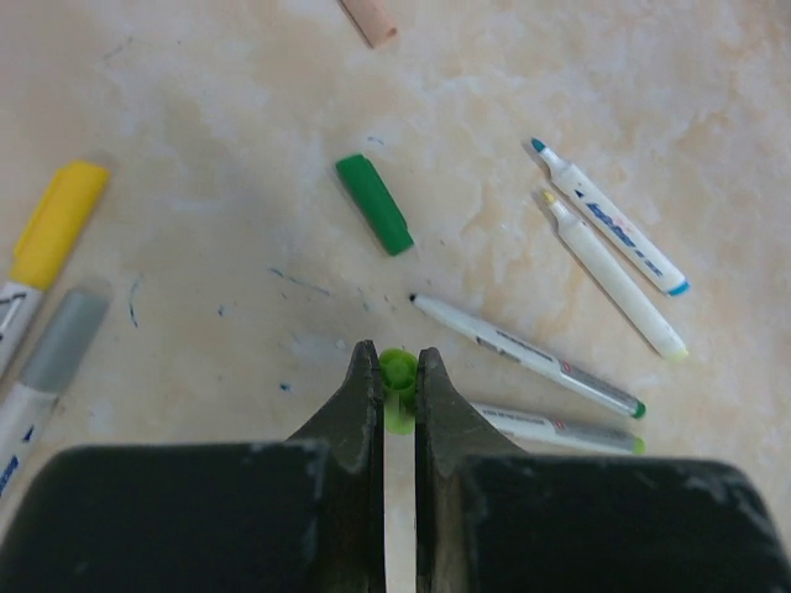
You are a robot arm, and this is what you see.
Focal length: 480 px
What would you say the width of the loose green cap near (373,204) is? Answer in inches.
0.5 in
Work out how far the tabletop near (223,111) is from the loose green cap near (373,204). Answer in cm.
6.4 cm
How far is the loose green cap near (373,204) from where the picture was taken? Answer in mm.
185 mm
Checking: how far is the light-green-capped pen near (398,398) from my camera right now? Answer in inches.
4.9 in
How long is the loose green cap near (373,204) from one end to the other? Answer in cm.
4.2 cm
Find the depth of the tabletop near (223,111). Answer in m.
0.175 m
